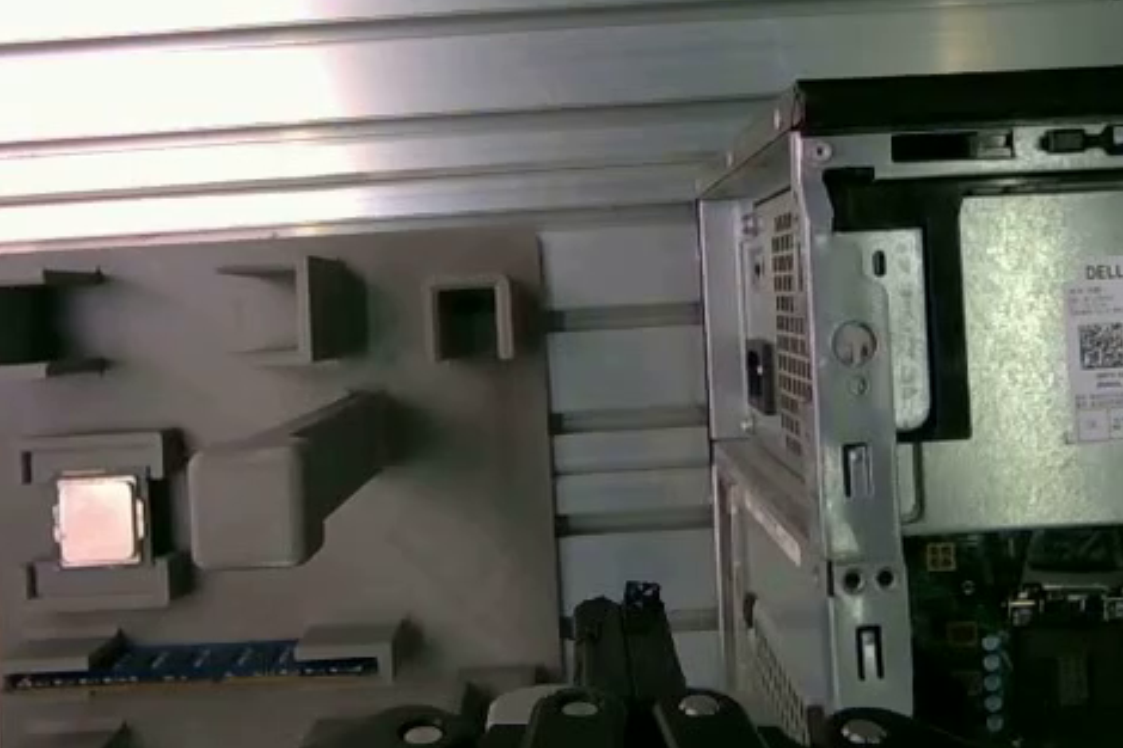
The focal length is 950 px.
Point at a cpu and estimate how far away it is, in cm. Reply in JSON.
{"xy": [96, 519], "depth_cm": 35.1}
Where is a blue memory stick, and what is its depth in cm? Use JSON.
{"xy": [182, 663], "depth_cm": 34.7}
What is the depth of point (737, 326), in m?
0.360
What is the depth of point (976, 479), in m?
0.212
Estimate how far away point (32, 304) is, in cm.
36.1
